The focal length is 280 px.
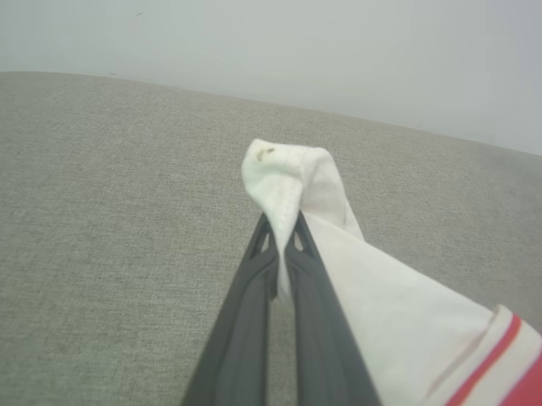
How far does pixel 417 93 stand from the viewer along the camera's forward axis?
53.5 centimetres

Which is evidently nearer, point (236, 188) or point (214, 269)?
point (214, 269)

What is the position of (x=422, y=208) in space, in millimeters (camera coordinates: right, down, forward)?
(146, 6, 258)

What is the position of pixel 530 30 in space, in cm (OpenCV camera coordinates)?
(48.3, -32.4, 44.7)

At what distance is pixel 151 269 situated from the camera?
7.09 inches

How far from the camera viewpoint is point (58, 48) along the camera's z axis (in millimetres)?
485

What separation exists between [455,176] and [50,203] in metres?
0.392

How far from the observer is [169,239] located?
19.6cm

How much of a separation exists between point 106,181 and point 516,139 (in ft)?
2.738

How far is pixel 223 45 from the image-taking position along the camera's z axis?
48.1cm

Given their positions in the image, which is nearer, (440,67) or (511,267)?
(511,267)

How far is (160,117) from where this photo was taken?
1.008 ft

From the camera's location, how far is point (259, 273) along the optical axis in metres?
0.075

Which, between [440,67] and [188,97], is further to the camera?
[440,67]

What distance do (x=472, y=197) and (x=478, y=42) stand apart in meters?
0.382

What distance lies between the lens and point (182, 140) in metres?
0.279

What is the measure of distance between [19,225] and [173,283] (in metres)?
0.111

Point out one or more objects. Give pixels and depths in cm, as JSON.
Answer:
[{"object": "pale wall", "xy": [331, 51], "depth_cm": 48.3}]
